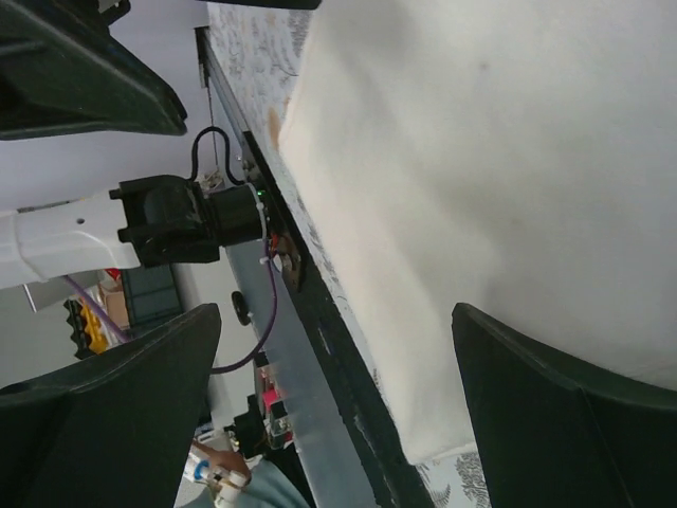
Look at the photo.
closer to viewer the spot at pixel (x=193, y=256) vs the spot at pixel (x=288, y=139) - The spot at pixel (x=288, y=139)
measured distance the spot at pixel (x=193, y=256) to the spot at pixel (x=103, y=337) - 94.9 inches
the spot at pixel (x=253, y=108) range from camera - 17.1 inches
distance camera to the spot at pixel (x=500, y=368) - 4.1 inches
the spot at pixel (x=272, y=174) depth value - 17.0 inches
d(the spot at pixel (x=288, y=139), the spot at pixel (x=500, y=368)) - 11.2 inches
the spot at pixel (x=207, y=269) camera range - 104.5 inches
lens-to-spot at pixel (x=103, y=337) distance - 95.7 inches
